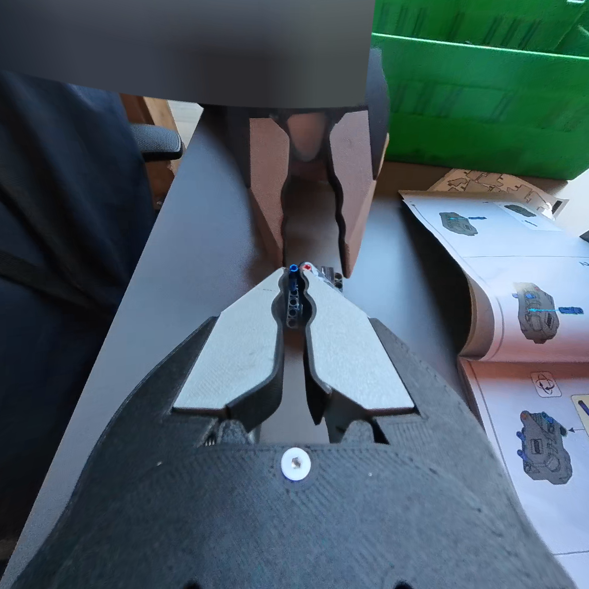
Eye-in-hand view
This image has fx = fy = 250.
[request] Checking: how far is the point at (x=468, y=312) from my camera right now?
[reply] 19.4 cm
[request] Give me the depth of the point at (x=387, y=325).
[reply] 18.6 cm
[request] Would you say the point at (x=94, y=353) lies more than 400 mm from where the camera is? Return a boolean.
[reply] false
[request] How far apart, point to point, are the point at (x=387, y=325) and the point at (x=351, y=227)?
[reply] 7.9 cm
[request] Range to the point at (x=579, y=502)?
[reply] 13.8 cm
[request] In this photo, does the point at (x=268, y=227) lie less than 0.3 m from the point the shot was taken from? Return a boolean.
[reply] true
